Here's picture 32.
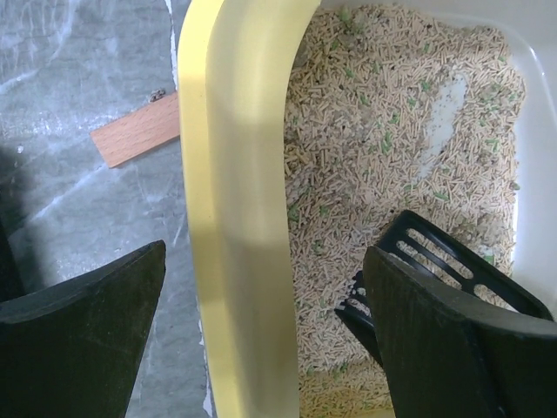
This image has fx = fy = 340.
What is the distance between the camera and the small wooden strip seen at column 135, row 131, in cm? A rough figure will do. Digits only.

22

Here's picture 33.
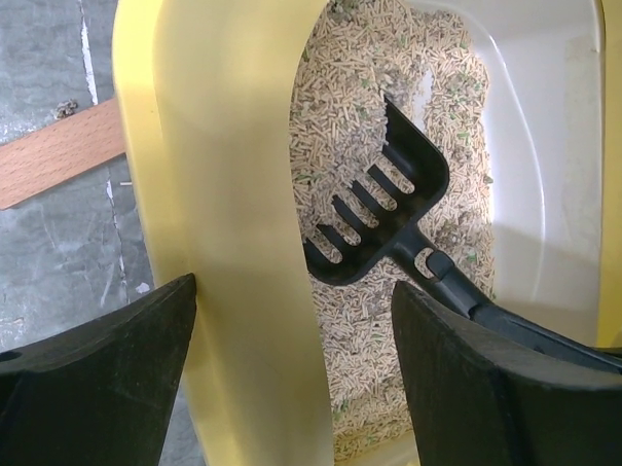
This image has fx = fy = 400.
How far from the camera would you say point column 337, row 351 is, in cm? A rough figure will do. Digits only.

27

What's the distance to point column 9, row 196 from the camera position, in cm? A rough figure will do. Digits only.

19

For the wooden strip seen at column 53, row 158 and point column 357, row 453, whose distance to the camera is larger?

point column 357, row 453

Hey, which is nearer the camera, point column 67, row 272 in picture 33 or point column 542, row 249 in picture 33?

point column 67, row 272 in picture 33

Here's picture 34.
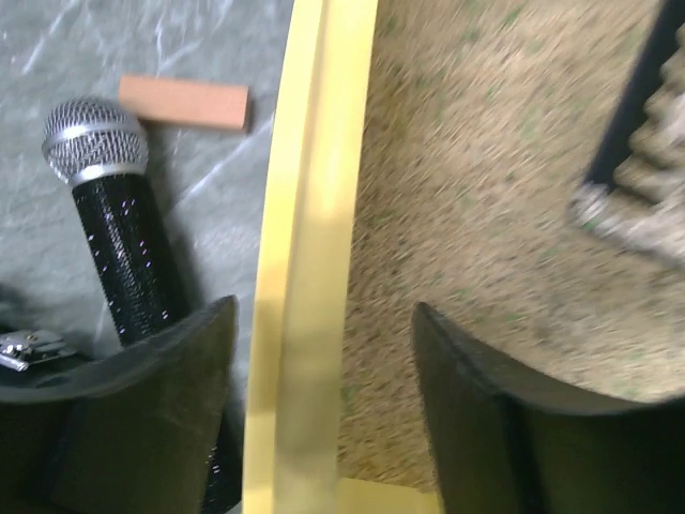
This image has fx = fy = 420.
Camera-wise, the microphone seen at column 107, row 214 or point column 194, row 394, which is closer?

point column 194, row 394

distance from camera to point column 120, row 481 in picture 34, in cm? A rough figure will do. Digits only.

7

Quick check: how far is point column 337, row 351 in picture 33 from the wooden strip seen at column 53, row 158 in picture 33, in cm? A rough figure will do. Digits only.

20

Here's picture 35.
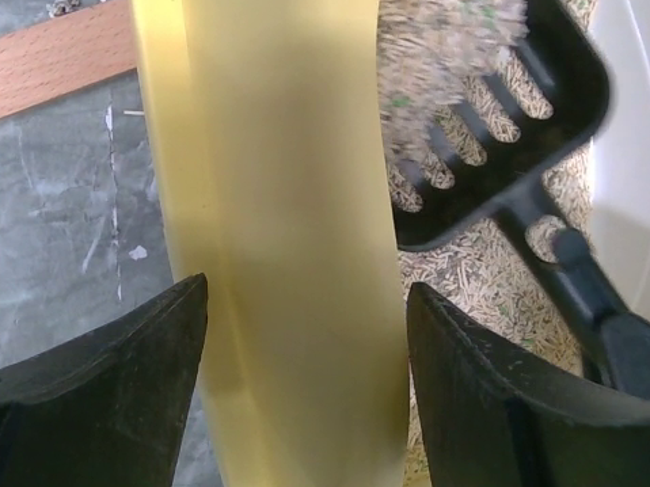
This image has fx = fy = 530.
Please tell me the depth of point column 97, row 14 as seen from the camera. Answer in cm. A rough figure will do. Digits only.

19

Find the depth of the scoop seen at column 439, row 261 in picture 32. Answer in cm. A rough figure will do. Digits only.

25

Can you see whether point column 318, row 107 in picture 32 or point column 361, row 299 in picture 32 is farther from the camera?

point column 361, row 299 in picture 32

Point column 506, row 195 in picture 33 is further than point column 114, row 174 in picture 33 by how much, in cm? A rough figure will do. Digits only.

10

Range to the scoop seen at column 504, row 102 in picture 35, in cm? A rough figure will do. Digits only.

20

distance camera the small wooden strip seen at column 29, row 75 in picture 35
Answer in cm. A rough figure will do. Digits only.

19

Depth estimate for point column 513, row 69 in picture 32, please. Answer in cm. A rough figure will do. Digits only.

26

